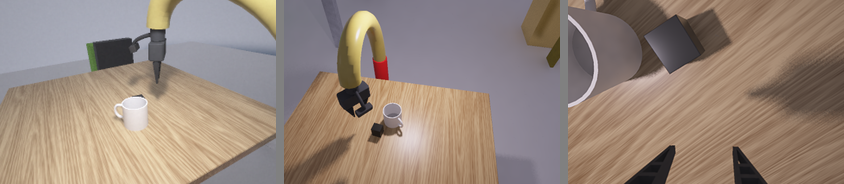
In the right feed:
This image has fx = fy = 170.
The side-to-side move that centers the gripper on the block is 1.2 inches left.
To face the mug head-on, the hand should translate 3.5 inches left and 3.1 inches up.
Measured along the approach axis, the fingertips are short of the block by 2.3 inches.
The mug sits 5.9 inches from the camera.
